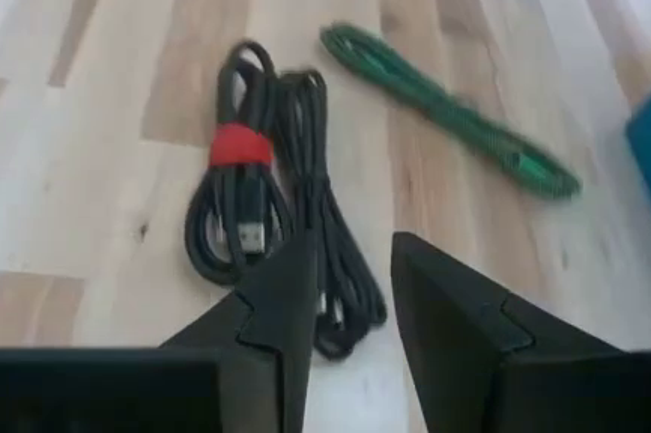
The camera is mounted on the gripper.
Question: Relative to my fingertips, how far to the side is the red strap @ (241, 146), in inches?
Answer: Estimate: 1.6 in to the left.

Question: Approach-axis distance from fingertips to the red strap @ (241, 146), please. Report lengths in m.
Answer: 0.118 m or so.

